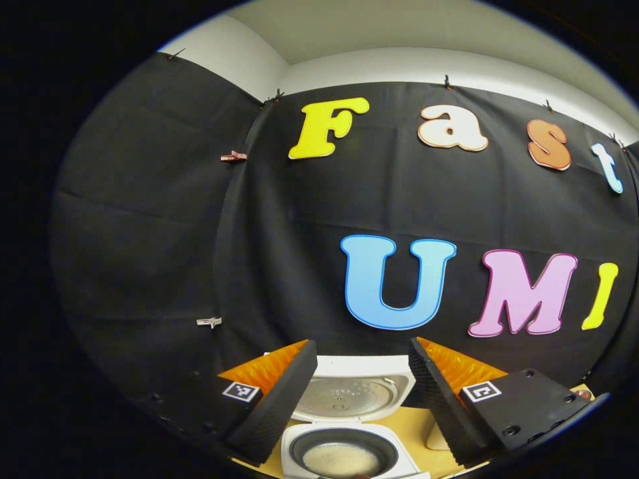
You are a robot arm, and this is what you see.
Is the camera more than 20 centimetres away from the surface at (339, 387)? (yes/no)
yes
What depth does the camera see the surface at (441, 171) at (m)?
~0.498 metres
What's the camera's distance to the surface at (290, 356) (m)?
~0.119 metres
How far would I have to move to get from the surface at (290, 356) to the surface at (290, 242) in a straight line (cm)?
~55.9 centimetres
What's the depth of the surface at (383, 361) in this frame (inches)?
~9.4 inches
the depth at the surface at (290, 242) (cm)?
~66.9 centimetres
